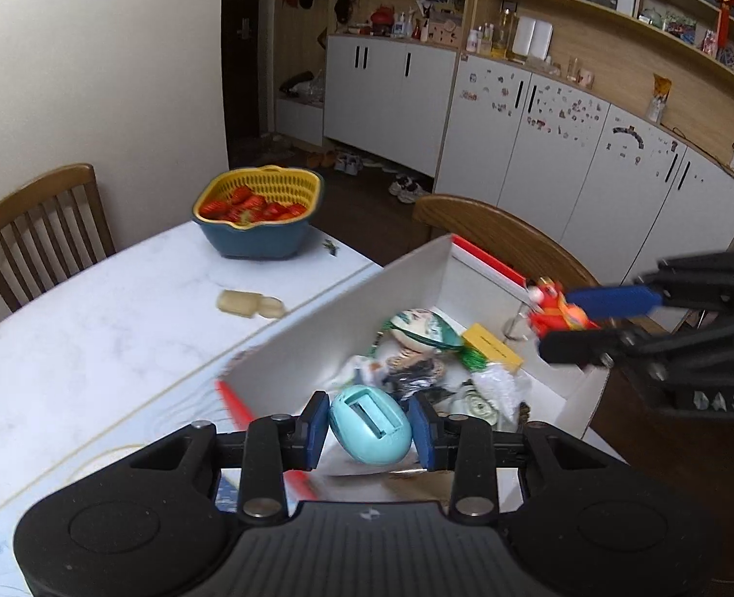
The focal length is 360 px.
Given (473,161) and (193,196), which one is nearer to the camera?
(193,196)

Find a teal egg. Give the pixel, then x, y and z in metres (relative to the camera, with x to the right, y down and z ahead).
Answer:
(371, 424), at (0.002, 0.049, 0.135)

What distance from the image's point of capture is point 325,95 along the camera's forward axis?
2.324 m

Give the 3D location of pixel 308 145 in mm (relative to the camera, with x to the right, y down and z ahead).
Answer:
(-466, -1221, 2704)

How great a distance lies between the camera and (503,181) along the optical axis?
1.790m

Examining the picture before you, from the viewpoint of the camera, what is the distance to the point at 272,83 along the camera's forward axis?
2.599m

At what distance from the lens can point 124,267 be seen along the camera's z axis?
462mm

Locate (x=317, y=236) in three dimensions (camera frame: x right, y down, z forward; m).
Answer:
(-0.075, -0.095, 0.546)

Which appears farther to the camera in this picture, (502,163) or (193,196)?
(502,163)

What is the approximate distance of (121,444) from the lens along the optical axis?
0.907 feet

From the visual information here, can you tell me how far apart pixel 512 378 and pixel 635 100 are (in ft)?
6.449

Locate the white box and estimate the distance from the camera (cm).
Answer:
[296,349], 28.3 cm

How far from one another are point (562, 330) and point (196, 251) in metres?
0.497

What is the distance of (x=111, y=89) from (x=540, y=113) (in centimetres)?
178.3

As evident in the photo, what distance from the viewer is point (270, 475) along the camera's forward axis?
2.70 inches

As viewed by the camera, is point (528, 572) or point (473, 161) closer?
point (528, 572)

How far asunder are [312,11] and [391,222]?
6.552ft

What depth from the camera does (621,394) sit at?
4.105 feet

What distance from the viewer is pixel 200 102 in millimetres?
1036
